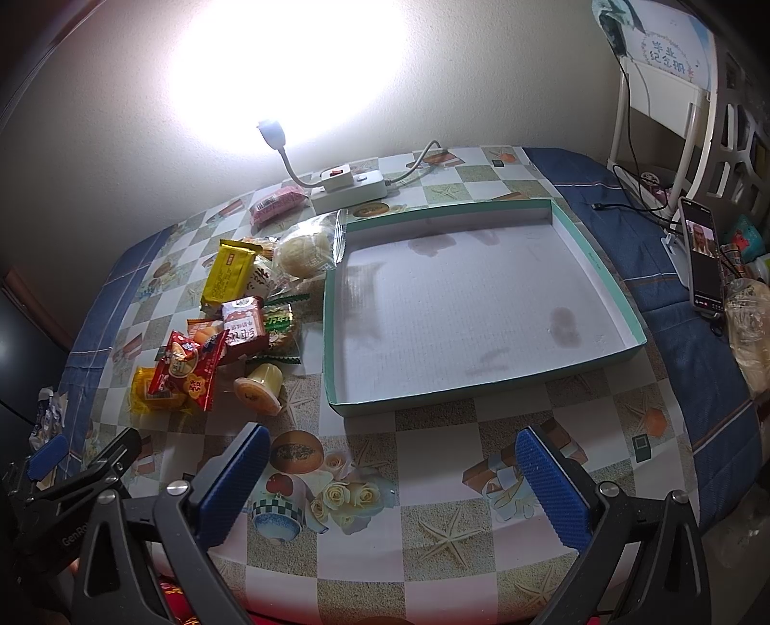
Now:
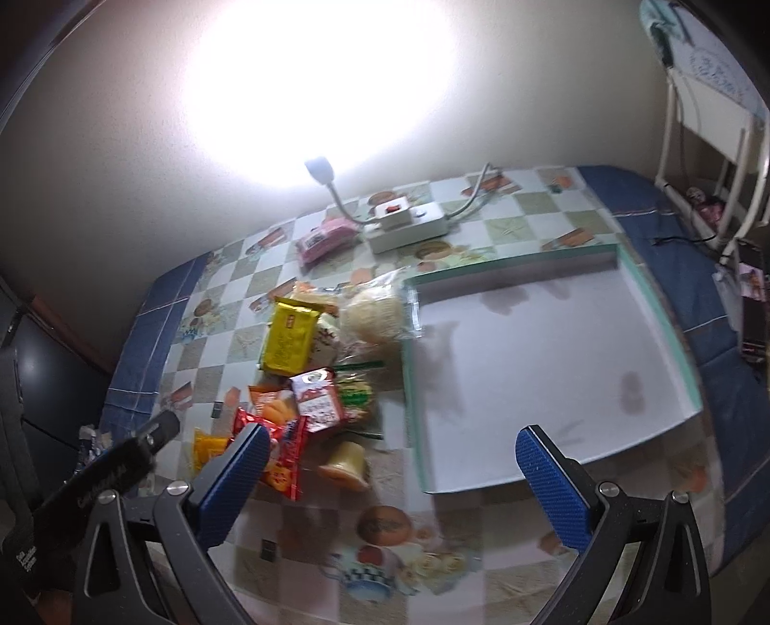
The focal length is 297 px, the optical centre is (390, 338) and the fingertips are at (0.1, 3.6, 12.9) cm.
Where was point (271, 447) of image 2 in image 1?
[192, 357]
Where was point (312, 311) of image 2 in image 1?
[249, 251]
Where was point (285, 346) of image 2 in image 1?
[222, 281]
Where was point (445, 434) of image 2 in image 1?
[361, 357]
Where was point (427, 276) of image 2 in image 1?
[358, 223]
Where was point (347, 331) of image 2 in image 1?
[279, 268]
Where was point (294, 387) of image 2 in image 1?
[224, 311]
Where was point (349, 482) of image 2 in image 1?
[264, 402]
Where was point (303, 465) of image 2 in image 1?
[223, 384]
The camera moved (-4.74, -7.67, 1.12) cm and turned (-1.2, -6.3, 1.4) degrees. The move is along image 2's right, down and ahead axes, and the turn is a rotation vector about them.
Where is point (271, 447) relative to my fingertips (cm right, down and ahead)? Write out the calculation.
Match in image 1: (192, 357)
Lens distortion: too large to triangulate
Estimated depth ≈ 22.0 cm
Right of the camera ≈ -9.8 cm
Down from the camera ≈ 9.0 cm
From the fingertips = (right, down, depth) - fingertips = (-9.8, 9.0, 22.0) - (0.1, 3.6, 12.9) = (-9.9, 5.4, 9.1) cm
Would the fingertips close on that exact spot? no
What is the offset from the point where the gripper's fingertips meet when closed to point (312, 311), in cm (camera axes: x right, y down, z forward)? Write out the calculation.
Match in image 1: (249, 251)
Lens distortion: too large to triangulate
Estimated depth ≈ 31.1 cm
Right of the camera ≈ -8.5 cm
Down from the camera ≈ -2.9 cm
From the fingertips = (right, down, depth) - fingertips = (-8.5, -2.9, 31.1) - (0.1, 3.6, 12.9) = (-8.6, -6.5, 18.2) cm
Would the fingertips close on that exact spot? no
